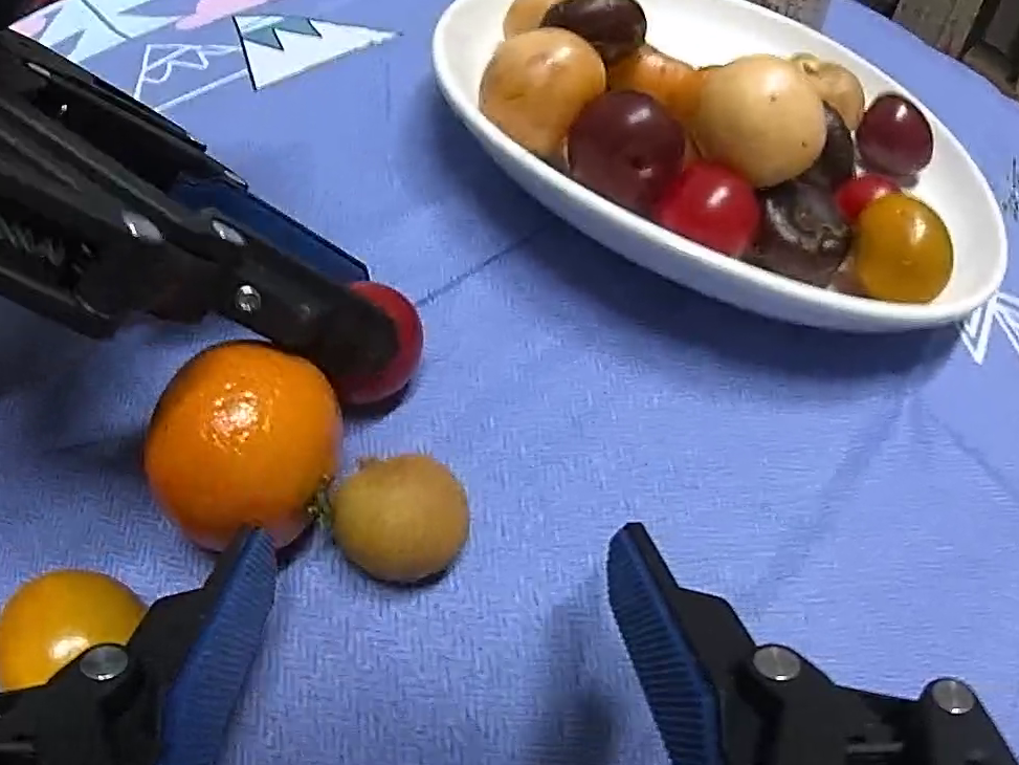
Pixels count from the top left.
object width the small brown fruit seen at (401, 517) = 2.9cm
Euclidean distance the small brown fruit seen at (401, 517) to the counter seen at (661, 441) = 7.7cm
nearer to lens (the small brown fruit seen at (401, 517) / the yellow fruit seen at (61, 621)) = the yellow fruit
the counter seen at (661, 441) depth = 16.3cm
